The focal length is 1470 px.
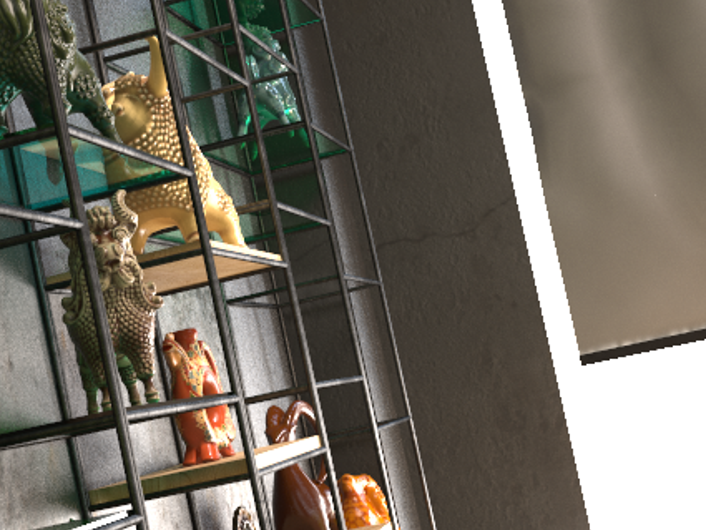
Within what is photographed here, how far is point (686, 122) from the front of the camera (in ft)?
12.5

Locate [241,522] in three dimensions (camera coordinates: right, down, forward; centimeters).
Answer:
(-18, 43, 241)

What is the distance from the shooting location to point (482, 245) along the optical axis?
12.8 ft

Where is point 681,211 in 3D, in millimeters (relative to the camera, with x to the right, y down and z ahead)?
(848, -137, 3806)

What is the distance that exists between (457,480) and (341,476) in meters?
0.39

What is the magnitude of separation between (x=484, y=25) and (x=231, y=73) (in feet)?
5.89

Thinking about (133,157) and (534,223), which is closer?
(133,157)

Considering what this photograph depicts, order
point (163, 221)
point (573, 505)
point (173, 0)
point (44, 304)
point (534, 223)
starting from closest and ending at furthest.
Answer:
point (44, 304), point (163, 221), point (173, 0), point (573, 505), point (534, 223)

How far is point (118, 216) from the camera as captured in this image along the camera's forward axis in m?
1.87

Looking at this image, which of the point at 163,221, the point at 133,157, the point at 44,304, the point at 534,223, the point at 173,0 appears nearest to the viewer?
the point at 133,157

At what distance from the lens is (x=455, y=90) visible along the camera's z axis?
12.9 feet

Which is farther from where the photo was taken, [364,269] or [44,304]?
[364,269]

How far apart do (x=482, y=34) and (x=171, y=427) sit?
1799mm

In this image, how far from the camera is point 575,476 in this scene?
12.6 ft

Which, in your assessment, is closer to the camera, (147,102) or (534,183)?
(147,102)

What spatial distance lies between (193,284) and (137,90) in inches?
19.1

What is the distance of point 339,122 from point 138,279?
7.09 feet

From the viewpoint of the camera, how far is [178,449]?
2.66 metres

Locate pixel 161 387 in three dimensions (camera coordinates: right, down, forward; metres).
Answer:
(-0.35, 0.22, 2.65)

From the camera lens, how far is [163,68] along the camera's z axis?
2.29m

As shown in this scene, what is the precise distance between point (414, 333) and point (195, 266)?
5.29 feet

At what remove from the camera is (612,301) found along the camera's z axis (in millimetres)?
3831

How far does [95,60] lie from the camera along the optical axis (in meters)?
2.71
